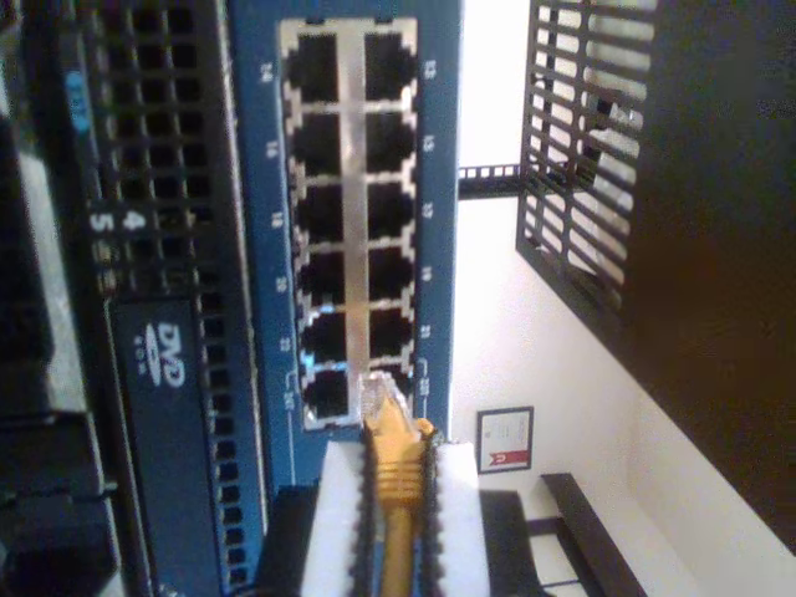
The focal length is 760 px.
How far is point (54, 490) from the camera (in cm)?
15.5
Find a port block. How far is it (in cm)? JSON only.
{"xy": [351, 223], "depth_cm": 15.6}
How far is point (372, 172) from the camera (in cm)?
15.3
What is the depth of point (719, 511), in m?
3.80
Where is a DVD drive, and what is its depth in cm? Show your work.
Position in the image: (169, 398)
Opposite edges: (133, 453), (206, 446)
Size in pixels = sqrt((206 - 133)**2 + (453 - 446)**2) = 73 px
True size ~ 1.4 cm
Depth = focal length * true size / size in pixels = 760 * 1.4 / 73 = 14.6 cm
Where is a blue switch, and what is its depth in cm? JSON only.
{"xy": [270, 317], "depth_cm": 16.0}
